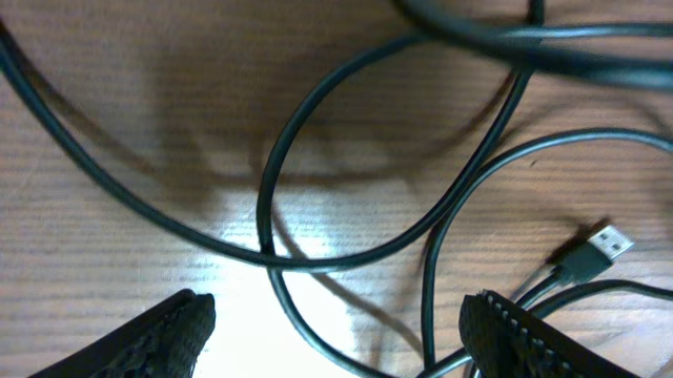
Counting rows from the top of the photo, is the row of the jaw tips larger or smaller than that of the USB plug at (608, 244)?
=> larger
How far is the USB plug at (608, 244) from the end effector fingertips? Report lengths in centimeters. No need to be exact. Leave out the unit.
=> 14
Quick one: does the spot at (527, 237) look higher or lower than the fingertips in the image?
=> higher
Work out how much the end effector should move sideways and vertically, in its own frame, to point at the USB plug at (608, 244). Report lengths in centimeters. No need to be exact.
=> right: 13; down: 2
